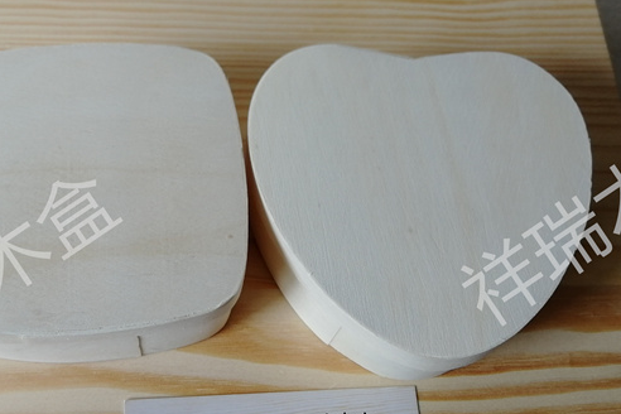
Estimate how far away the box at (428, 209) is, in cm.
25.1
